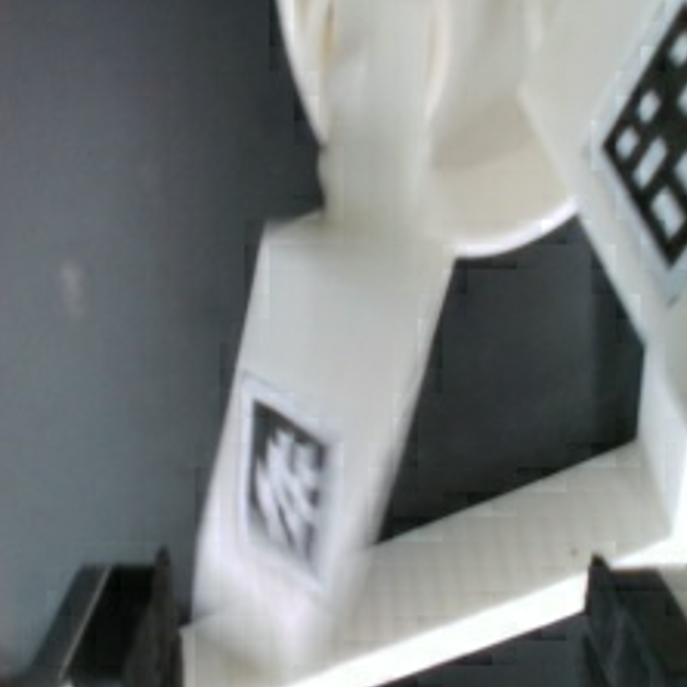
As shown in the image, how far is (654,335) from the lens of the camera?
3.28 inches

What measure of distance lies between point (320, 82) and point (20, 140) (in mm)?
97

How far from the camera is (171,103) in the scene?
146 mm

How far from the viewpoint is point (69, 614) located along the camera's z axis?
72 mm

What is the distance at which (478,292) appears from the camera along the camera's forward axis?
0.601 feet

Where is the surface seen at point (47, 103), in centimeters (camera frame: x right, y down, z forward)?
(-8.6, -3.9, 14.4)

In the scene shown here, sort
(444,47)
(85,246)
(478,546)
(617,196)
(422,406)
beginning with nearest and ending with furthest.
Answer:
(617,196)
(444,47)
(85,246)
(422,406)
(478,546)

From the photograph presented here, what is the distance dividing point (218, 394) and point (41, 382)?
65 millimetres

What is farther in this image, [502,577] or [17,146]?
[502,577]

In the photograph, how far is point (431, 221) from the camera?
5.36 inches

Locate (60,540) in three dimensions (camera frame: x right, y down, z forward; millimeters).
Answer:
(-131, 51, 229)

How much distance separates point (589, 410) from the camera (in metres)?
0.214

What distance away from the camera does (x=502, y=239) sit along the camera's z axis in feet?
0.445

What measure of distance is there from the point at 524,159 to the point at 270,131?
0.248 ft

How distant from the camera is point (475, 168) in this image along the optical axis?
0.472 feet

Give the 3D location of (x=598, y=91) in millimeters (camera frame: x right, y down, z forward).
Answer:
(52, -29, 99)

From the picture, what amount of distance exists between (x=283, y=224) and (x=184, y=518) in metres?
0.108

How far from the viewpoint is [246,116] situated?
0.149 m

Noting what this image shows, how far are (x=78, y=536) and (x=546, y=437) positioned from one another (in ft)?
0.708

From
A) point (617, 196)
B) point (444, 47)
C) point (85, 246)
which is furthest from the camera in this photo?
point (85, 246)

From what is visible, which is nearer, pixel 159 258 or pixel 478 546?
pixel 159 258

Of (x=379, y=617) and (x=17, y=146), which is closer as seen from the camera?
(x=17, y=146)
